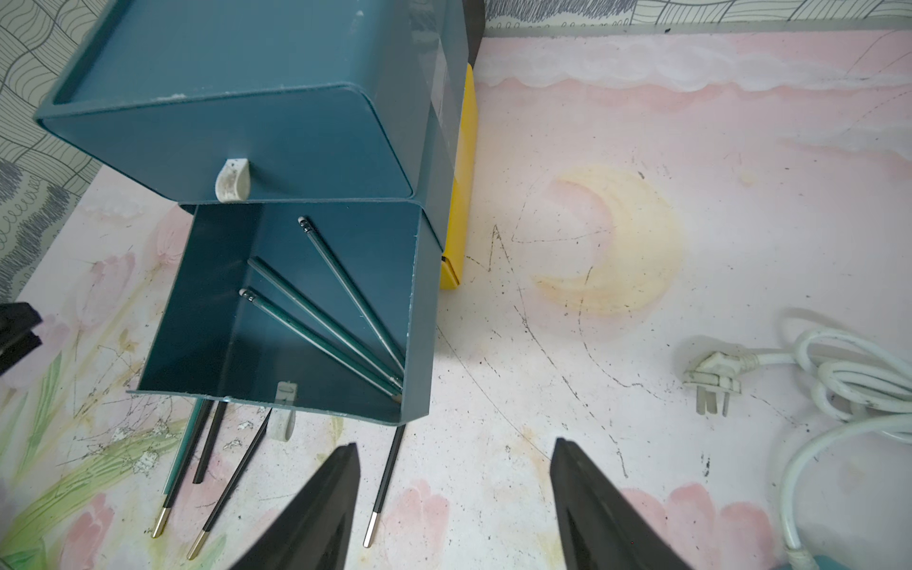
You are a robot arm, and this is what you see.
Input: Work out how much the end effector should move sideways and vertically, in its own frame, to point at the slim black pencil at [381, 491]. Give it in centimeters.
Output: left: 6 cm, then down: 19 cm
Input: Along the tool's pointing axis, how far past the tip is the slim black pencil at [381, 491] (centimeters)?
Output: ~11 cm
